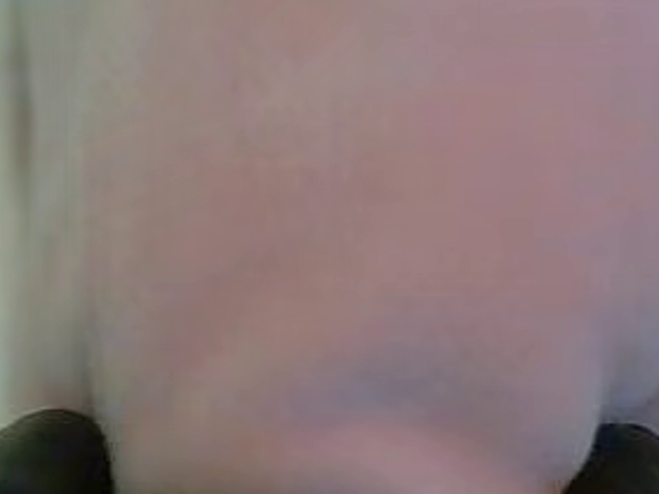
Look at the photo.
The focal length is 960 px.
1. Depth of the point at x=111, y=391 from the viewer?
3.2 in.
2. From where this photo was taken, how far away is the point at x=511, y=259?
3.0 in.
3. How far back from the lens is the point at x=544, y=147?
3.2 in.
